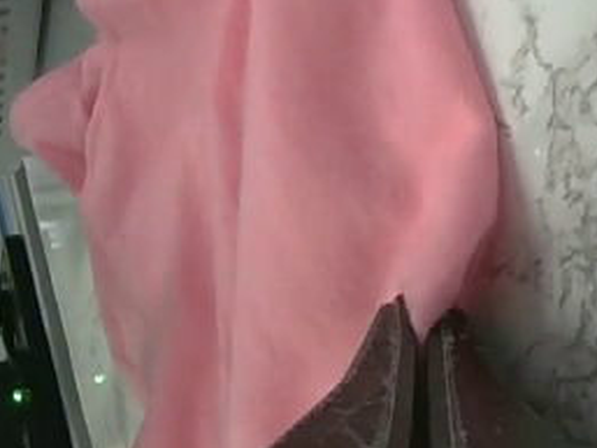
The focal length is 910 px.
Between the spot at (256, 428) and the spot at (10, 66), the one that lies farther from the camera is the spot at (10, 66).
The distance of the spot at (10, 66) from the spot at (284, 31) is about 30.1cm.
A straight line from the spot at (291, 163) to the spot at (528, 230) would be 4.7cm long.
